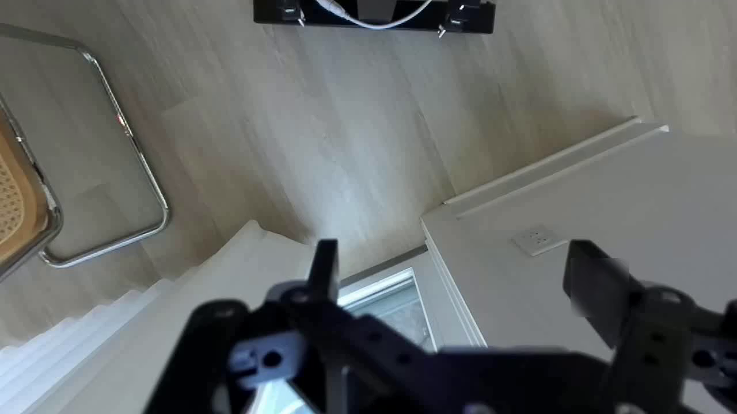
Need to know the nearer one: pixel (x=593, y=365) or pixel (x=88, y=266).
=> Pixel (x=593, y=365)
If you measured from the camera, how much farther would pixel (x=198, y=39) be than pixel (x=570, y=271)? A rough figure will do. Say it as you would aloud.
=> Ninety-three centimetres
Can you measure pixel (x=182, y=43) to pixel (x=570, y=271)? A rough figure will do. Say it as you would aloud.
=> One hundred eighteen centimetres
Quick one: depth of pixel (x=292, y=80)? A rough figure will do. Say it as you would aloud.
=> One hundred eleven centimetres
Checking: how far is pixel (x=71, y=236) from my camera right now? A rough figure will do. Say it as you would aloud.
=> One hundred twenty-one centimetres
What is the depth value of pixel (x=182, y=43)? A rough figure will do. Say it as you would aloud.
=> One hundred nine centimetres
